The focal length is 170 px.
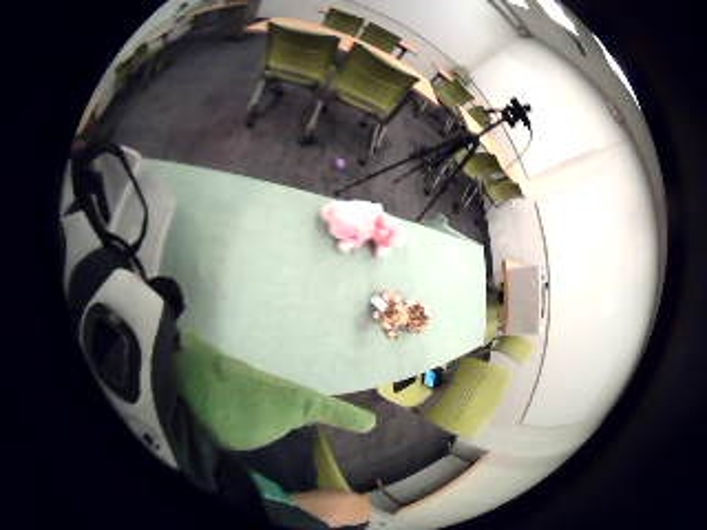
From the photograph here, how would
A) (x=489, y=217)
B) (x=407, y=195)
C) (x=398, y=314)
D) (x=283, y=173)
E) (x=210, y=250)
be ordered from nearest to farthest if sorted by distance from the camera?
(x=210, y=250) → (x=398, y=314) → (x=283, y=173) → (x=407, y=195) → (x=489, y=217)

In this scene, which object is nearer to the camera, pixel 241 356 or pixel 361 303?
pixel 241 356

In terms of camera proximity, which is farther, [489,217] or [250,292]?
[489,217]

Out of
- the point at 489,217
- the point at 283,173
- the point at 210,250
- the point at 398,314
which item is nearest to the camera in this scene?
the point at 210,250

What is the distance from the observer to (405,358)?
16.21 inches

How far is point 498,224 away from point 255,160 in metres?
3.061

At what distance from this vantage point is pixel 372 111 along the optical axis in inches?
34.58

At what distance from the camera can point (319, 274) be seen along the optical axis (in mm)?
345

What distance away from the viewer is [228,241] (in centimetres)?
26.6

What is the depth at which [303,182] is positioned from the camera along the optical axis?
3.556 feet

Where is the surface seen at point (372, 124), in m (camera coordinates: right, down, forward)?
(0.142, -1.396, 1.487)

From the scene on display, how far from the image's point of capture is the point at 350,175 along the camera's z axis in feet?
4.150

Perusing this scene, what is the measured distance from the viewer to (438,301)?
19.75 inches

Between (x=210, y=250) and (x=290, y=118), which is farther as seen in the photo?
(x=290, y=118)

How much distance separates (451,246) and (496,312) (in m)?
1.153

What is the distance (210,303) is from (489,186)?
2706 millimetres

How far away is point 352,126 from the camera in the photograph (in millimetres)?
1370

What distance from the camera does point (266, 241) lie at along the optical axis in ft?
0.991

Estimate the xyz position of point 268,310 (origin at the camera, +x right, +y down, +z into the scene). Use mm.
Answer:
(-174, 107, 287)

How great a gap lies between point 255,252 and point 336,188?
103.2cm

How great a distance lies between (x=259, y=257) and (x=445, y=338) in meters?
0.602

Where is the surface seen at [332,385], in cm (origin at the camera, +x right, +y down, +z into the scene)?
(-6.0, 29.8, 31.5)

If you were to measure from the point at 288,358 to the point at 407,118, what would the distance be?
2.769 metres
